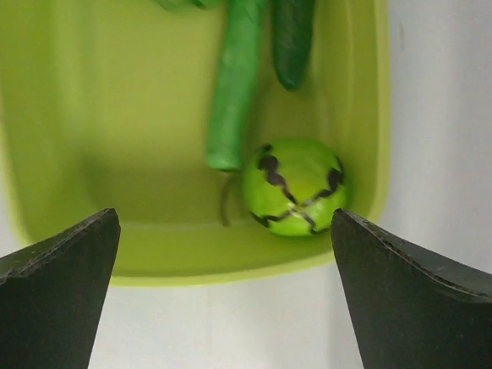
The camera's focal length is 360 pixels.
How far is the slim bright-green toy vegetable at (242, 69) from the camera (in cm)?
32.2
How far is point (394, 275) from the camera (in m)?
0.09
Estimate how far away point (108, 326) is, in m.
0.35
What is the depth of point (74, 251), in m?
0.11
